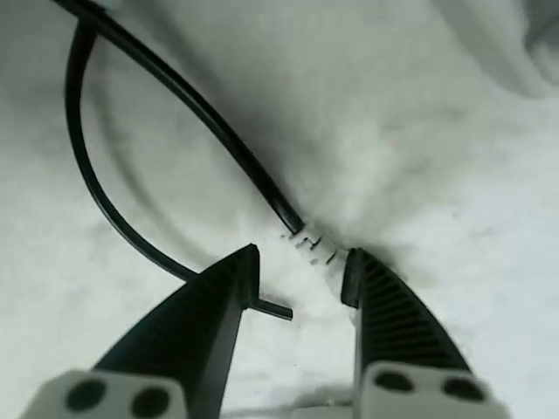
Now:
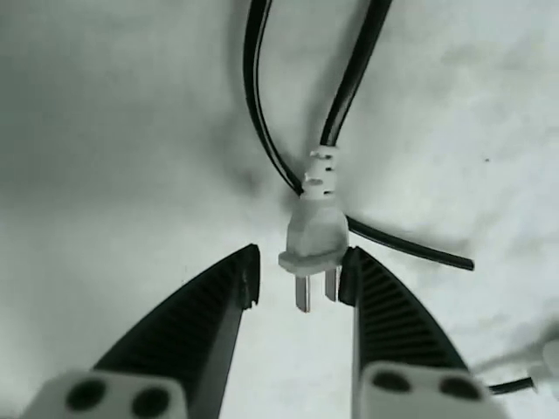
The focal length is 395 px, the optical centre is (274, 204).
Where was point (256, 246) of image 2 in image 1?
on the gripper
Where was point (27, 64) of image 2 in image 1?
out of view
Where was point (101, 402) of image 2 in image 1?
on the gripper
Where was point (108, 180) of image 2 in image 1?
out of view
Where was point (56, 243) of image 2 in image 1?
out of view
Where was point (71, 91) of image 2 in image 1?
out of view
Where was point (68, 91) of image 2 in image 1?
out of view
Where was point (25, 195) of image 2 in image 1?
out of view
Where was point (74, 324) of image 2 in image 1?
out of view
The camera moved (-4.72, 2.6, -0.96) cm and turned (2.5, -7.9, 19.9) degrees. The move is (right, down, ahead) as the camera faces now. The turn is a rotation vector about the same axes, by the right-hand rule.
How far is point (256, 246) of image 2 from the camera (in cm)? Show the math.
Same point in image 1: it moves with the camera, so can't triangulate
Depth by eye: about 12.6 cm
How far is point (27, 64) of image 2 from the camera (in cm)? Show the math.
Same point in image 1: out of view, so can't triangulate
Depth by eye: about 11.6 cm
